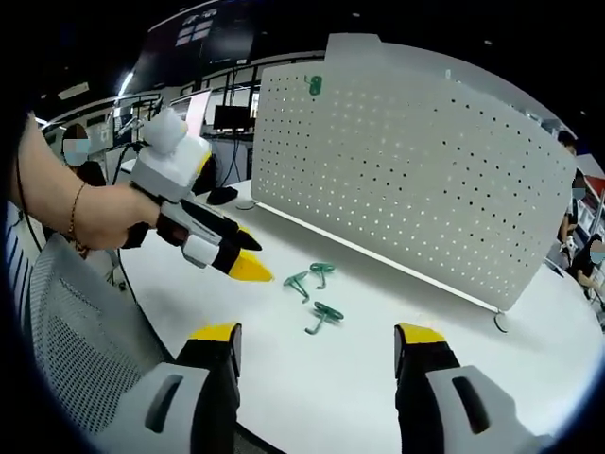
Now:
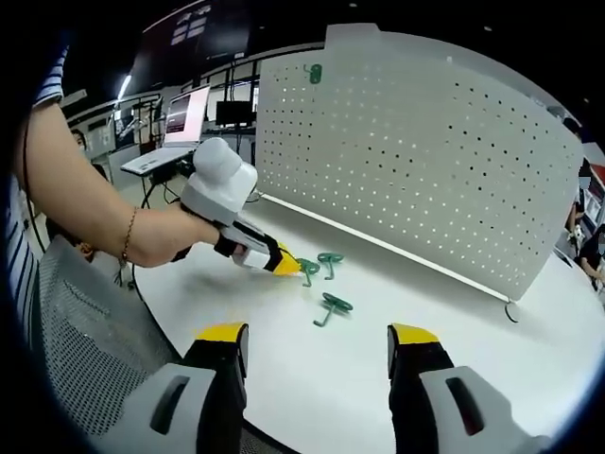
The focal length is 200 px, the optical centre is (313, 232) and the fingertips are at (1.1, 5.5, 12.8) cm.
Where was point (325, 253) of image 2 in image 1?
[318, 263]
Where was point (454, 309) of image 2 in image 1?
[443, 320]
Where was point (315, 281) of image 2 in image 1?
[308, 290]
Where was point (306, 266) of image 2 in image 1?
[298, 276]
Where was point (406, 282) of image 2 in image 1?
[397, 293]
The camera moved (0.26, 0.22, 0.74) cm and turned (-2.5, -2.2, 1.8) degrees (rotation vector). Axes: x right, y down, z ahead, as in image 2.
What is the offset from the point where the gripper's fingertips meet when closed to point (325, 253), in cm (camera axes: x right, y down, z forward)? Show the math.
Match in image 1: (318, 263)
Lens distortion: small
With the camera's turn undone = (318, 263) rotated by (2.5, 2.2, -1.8) degrees = (326, 254)
Shift in x = 326 - 325 = 1 px, too small to triangulate
Depth by eye ≈ 32.8 cm
Right of the camera = (x - centre x) × depth / focal length = (325 - 313) × 32.8 / 200 = 2.0 cm
Down from the camera = (y - centre y) × depth / focal length = (253 - 232) × 32.8 / 200 = 3.4 cm
Offset = (right, down, depth) - fingertips = (2.0, 3.4, 32.8) - (1.1, 5.5, 12.8) = (0.9, -2.1, 20.0) cm
Between the fingers? no
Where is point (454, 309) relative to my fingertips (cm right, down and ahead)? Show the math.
Match in image 1: (443, 320)
Lens distortion: too large to triangulate
Depth by eye ≈ 25.2 cm
Right of the camera ≈ 23.1 cm
Down from the camera ≈ 12.8 cm
Offset = (right, down, depth) - fingertips = (23.1, 12.8, 25.2) - (1.1, 5.5, 12.8) = (22.0, 7.3, 12.4) cm
Between the fingers? no
